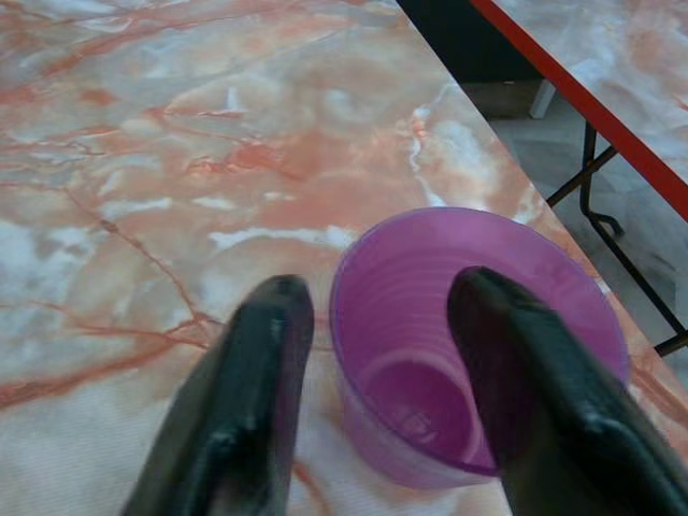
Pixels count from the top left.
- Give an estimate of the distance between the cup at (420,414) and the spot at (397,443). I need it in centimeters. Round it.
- 8 centimeters
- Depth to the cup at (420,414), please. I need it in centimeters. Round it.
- 17 centimeters
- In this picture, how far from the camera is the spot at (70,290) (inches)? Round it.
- 8 inches
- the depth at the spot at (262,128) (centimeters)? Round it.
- 29 centimeters
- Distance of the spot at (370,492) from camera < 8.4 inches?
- yes
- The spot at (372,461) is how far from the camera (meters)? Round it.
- 0.16 meters
